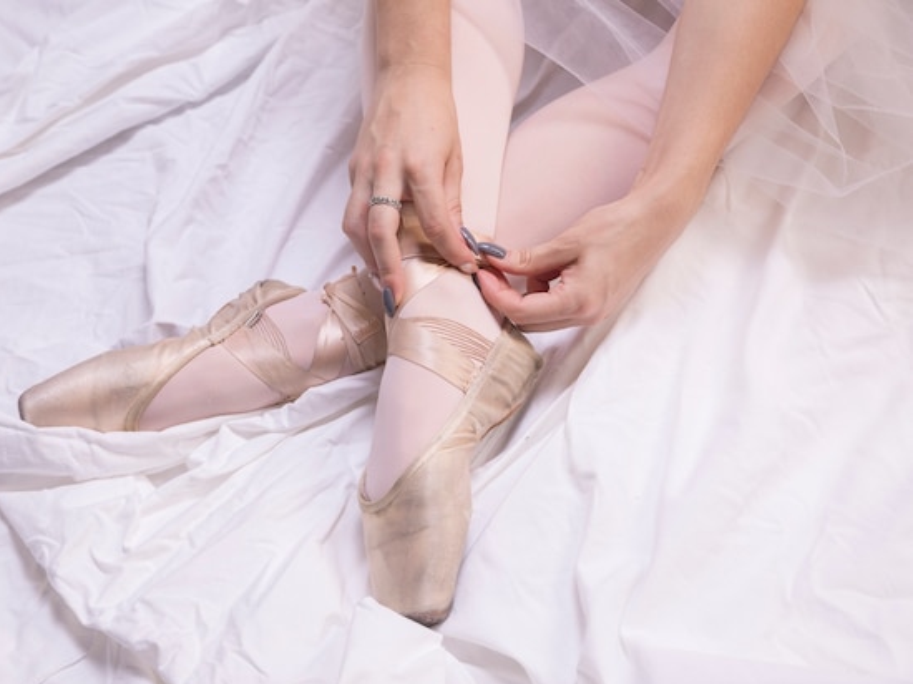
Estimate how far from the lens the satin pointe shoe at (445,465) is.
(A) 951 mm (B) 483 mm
(A)
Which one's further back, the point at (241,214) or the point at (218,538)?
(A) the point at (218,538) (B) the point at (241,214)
(B)
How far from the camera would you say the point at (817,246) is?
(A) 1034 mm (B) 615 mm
(A)
